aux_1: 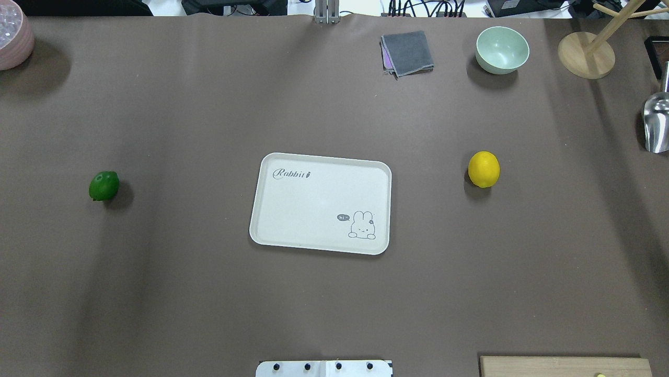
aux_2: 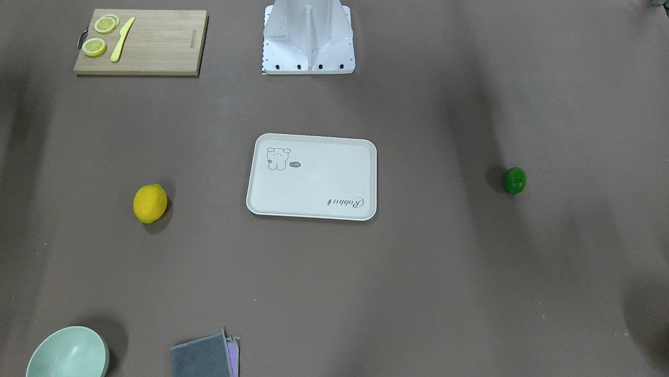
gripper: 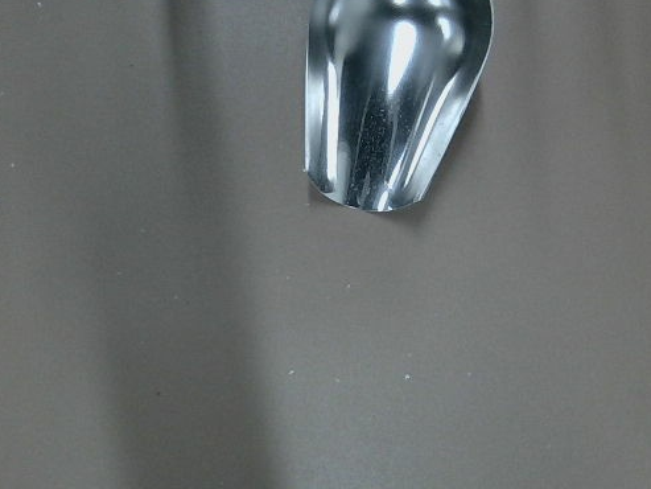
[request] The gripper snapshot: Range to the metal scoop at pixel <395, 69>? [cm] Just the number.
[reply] 32.8
